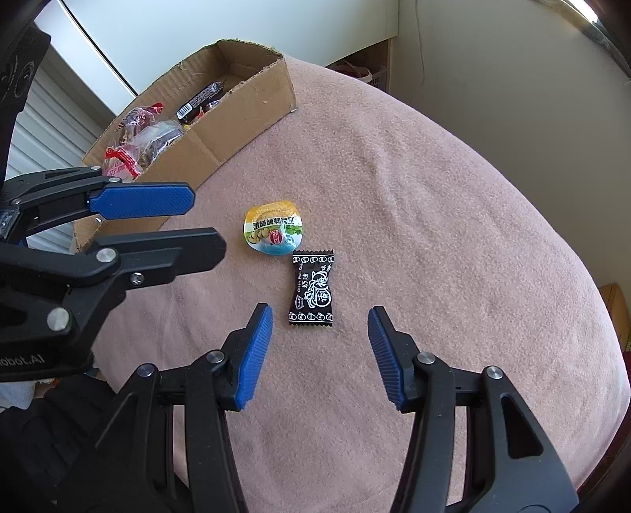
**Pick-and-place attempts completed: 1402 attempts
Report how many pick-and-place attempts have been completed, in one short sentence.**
1402 attempts have been completed.

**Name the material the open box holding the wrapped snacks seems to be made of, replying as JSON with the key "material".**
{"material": "cardboard"}

**I want the depth gap: how far behind point (419, 389) is the yellow jelly cup located at (273, 230)? A rough figure will do.**
Roughly 10 cm farther from the camera.

**What is the distance between the camera and the pink cloth located at (434, 197)? A rough figure will do.**
17 cm from the camera.

**i need the depth for the black candy located at (312, 291)
A rough figure will do.**
Somewhere near 15 cm.

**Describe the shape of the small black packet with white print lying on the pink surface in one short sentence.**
It is roughly rectangular.

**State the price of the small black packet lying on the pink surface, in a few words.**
Can't tell from the photo.

